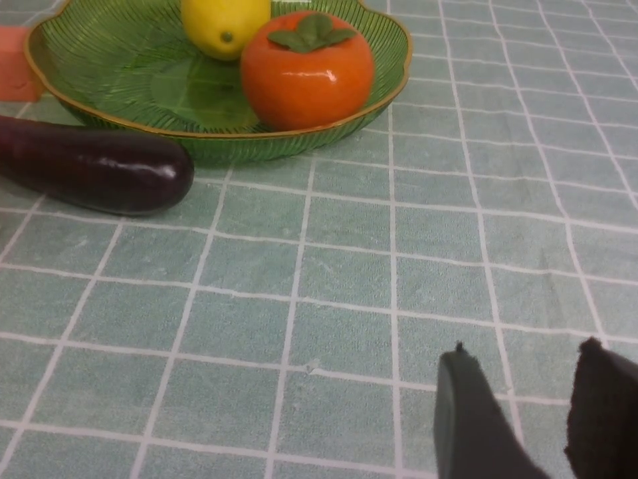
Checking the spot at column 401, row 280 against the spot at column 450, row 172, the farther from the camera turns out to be the spot at column 450, row 172.
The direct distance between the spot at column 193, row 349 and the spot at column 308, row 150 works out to 15.1 centimeters.
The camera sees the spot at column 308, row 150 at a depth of 35.9 centimeters.
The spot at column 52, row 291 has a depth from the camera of 27.5 centimeters.
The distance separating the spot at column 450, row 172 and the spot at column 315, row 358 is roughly 16.6 centimeters.
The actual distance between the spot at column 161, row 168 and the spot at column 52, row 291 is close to 7.7 centimeters.
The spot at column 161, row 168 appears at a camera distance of 29.5 centimeters.
